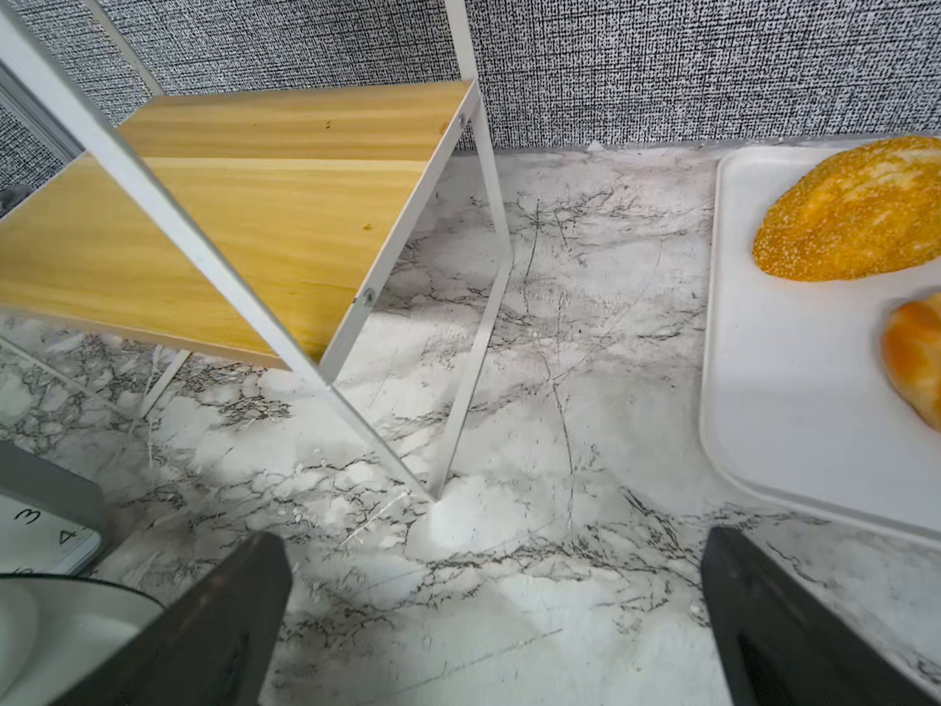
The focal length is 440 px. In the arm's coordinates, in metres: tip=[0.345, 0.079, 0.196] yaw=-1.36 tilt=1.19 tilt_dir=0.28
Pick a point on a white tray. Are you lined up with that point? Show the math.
White tray: pixel (812, 433)
Where the gripper would land if it went straight down: (559, 657)
Offset right in the picture: about 0.166 m
Offset up in the picture: about 0.103 m
Picture right, in the arm's axes = (cos(yaw), sin(yaw)) = (cos(-1.36), sin(-1.36)) = (0.209, -0.978)
Picture up, in the arm's axes = (-sin(yaw), cos(yaw)) = (0.978, 0.209)
Move = offset right * picture right + offset up * picture up = 0.166 * (0.209, -0.978) + 0.103 * (0.978, 0.209) = (0.135, -0.141) m
New position = tip + move = (0.345, 0.079) + (0.135, -0.141) = (0.480, -0.062) m
Length of the move = sqrt(0.135^2 + (-0.141)^2) = 0.195 m
Lined up (within 0.02 m)? 0.195 >= 0.02, so no
